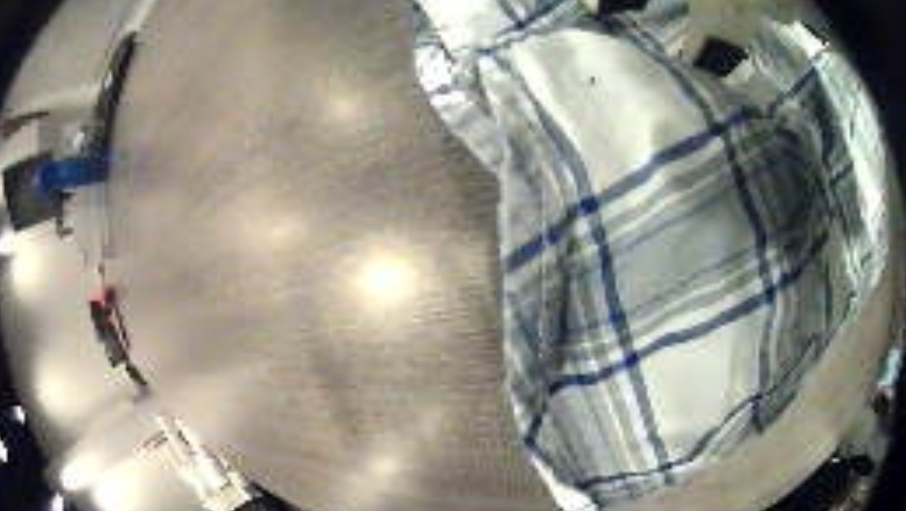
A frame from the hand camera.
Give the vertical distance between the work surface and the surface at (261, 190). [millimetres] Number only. 0
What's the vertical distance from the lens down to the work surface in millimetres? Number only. 85
